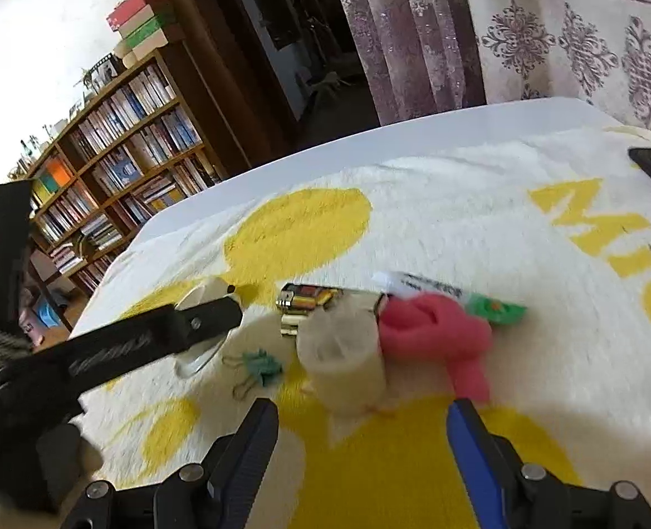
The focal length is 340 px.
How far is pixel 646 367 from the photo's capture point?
0.106 meters

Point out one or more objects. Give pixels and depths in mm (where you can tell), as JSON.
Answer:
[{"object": "curtain", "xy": [647, 48]}, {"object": "cream roll", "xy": [346, 360], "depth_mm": 139}, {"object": "green clip", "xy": [263, 371], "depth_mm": 201}, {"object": "pink roll", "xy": [438, 335], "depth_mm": 144}]

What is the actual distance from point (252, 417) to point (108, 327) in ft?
0.211

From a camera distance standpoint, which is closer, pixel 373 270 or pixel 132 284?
pixel 373 270

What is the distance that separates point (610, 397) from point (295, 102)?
3.320 m

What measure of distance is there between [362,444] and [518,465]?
93 mm

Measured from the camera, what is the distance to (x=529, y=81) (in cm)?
43.5

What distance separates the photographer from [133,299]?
14.36 inches

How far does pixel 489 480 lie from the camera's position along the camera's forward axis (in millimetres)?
64

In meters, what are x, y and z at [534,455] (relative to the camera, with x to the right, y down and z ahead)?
(0.088, 0.079, 0.107)

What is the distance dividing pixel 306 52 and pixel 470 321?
4.034 meters

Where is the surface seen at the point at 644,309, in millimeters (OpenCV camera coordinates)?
(177, 17, 128)

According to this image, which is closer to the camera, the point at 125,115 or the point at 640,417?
the point at 640,417

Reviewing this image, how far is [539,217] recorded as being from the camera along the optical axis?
21.3cm

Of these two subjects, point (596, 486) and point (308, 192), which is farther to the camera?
point (308, 192)

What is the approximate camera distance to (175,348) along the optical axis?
0.128m

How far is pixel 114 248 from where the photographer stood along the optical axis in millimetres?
1836

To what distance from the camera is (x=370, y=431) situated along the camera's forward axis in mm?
150
